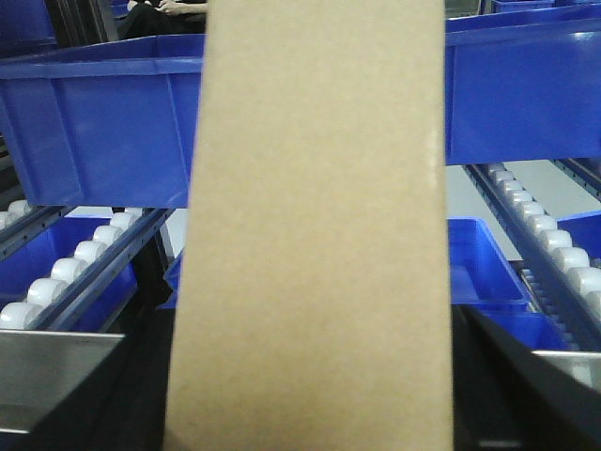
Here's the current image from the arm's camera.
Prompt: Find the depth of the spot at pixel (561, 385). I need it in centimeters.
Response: It's 7.3 centimeters away.

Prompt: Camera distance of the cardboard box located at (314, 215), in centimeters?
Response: 7.9 centimeters from the camera.

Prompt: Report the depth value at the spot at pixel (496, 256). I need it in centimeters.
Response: The spot at pixel (496, 256) sits about 117.9 centimeters away.

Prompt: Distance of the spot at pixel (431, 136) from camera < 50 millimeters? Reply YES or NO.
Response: NO.

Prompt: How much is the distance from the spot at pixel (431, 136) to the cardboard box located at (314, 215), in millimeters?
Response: Estimated: 24 millimeters.

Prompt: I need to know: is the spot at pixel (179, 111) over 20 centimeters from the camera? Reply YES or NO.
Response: YES.

